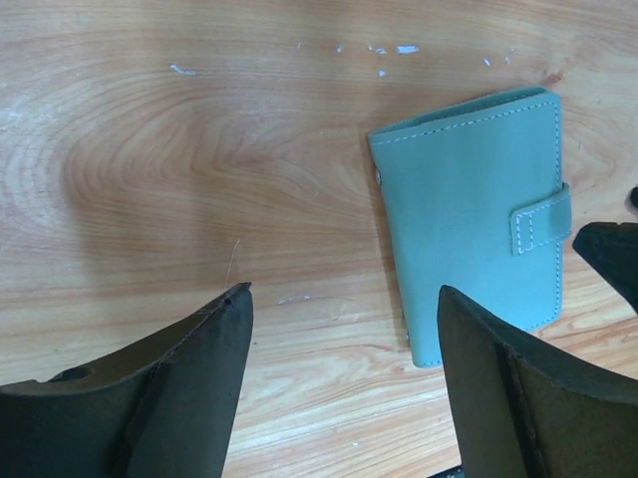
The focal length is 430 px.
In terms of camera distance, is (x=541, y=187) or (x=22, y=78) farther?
(x=541, y=187)

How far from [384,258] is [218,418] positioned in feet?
0.30

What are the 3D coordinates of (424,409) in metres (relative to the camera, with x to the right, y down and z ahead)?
(0.053, 0.086, 0.212)

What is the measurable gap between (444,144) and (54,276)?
0.14m

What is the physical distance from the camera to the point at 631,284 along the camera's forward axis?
0.455 ft

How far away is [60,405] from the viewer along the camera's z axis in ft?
0.17

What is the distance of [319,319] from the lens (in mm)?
174

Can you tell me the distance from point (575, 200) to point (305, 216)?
0.15m

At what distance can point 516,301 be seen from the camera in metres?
0.18

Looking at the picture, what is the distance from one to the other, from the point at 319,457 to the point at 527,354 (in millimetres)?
140

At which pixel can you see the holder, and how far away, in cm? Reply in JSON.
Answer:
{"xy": [472, 220], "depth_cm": 16.8}

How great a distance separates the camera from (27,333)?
0.448 ft

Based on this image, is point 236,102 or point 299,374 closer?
point 236,102

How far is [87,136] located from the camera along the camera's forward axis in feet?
0.42

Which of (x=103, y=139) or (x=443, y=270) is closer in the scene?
(x=103, y=139)

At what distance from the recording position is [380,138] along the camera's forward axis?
0.502 ft

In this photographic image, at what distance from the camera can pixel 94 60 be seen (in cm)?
12.4

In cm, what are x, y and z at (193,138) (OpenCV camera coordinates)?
(-3.9, -3.2, 13.8)
